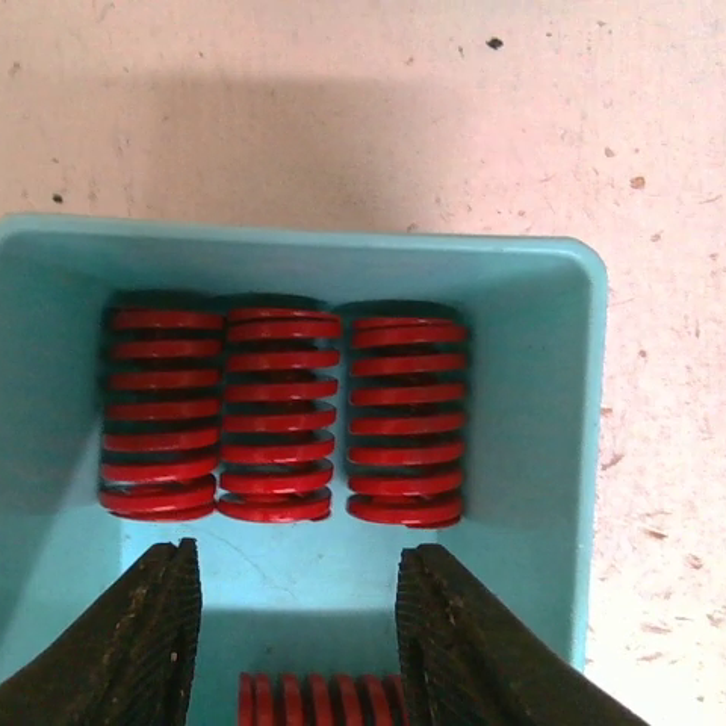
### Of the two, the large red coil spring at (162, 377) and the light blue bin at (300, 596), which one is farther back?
The light blue bin is the farther one.

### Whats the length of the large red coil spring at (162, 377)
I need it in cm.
Roughly 5.0 centimeters.

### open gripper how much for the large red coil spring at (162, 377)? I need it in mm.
Maybe 27 millimeters.

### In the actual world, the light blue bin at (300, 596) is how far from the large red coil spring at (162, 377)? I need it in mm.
About 78 millimeters apart.

